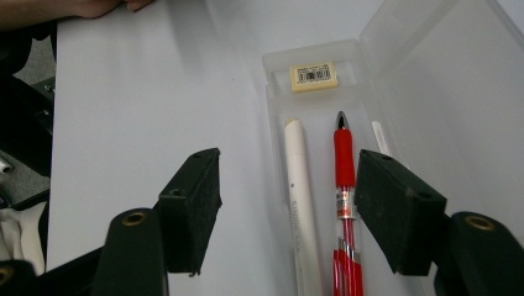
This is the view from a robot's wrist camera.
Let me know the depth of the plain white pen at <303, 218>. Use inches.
around 6.1 inches
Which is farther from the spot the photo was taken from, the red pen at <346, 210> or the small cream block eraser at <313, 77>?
the small cream block eraser
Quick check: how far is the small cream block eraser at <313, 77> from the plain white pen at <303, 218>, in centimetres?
around 10.2 centimetres
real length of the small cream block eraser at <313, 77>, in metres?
around 0.033 metres
